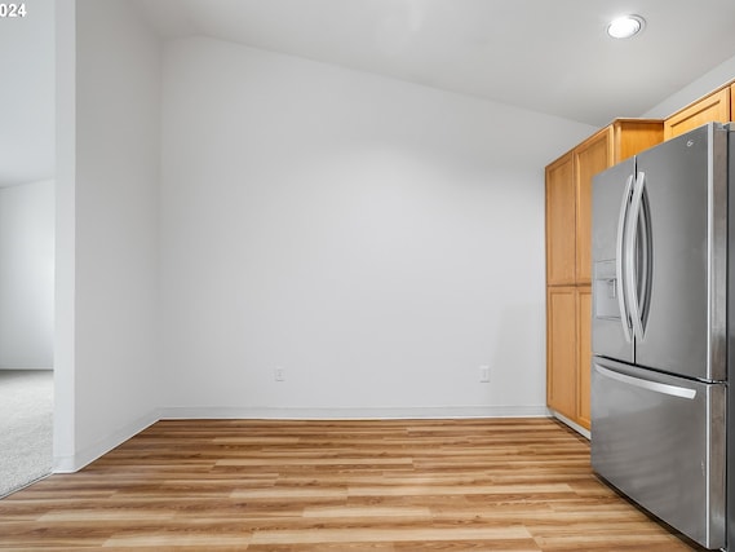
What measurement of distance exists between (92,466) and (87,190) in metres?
1.63

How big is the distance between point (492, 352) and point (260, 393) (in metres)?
1.93

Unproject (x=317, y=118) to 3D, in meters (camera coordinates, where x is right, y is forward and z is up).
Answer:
(-0.41, 4.01, 1.30)

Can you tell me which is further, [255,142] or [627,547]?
[255,142]

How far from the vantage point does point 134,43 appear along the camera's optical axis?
11.6 ft

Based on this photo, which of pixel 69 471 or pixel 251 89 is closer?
pixel 69 471

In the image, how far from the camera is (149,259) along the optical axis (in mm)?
3766

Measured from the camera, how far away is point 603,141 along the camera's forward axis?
304 cm

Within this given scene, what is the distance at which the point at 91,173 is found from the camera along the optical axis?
2.98 m

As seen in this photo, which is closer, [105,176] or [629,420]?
[629,420]

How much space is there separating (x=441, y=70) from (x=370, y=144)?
790mm

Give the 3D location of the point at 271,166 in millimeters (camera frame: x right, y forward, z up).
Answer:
(-781, 3989, 900)

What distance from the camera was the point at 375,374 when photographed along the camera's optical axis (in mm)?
3945

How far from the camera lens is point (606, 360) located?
2.55 meters

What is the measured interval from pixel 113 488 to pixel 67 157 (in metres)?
1.84

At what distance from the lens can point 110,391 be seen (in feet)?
10.5

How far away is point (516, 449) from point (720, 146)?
213 centimetres

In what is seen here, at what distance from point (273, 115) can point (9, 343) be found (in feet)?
16.6

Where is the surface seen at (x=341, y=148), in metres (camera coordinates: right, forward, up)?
(-0.21, 4.00, 1.06)

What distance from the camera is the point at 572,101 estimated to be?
368 centimetres

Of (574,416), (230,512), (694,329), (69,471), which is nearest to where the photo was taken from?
(694,329)

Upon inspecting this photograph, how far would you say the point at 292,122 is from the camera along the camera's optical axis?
158 inches

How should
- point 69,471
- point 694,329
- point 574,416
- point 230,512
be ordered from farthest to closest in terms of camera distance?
point 574,416
point 69,471
point 230,512
point 694,329
